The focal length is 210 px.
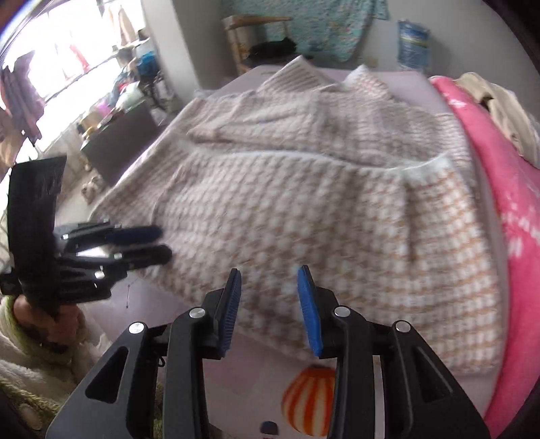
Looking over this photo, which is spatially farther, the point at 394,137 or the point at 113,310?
the point at 394,137

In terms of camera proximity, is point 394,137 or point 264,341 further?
point 394,137

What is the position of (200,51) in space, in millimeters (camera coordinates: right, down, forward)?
(-507, -1304, 1109)

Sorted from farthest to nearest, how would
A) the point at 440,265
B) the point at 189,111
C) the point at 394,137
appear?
the point at 189,111
the point at 394,137
the point at 440,265

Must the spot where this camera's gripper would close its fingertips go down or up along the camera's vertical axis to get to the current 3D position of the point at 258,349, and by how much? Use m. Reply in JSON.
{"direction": "down", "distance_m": 0.058}

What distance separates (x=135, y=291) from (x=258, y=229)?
0.14 meters

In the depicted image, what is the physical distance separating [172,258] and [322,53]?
1806 mm

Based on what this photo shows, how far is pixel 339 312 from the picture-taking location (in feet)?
0.24

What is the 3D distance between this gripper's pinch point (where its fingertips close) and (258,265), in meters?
0.02

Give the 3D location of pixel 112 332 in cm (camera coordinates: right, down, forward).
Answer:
(-15.5, 10.8, 14.2)

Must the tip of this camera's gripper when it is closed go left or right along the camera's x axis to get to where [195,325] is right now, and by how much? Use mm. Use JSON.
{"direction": "left", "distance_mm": 27}

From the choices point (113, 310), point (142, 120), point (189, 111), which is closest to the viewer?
point (113, 310)

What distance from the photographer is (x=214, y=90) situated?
1266 mm

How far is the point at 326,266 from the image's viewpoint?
0.452ft

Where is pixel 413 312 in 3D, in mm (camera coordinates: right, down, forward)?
(103, 63, 110)

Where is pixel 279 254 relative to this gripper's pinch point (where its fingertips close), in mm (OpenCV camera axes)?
(7, -15, 14)

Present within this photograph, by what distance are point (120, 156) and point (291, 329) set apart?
1.53 meters

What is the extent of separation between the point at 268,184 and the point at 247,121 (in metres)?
0.13

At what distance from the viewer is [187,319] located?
0.07 meters

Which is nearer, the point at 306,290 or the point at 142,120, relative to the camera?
the point at 306,290

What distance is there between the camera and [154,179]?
25.0cm

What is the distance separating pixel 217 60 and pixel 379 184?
1777 mm

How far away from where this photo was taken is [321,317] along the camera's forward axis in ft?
0.24

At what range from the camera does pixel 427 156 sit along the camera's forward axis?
0.609 feet

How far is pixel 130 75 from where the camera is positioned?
1167 mm

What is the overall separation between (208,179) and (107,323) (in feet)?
0.64

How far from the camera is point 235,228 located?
0.531 feet
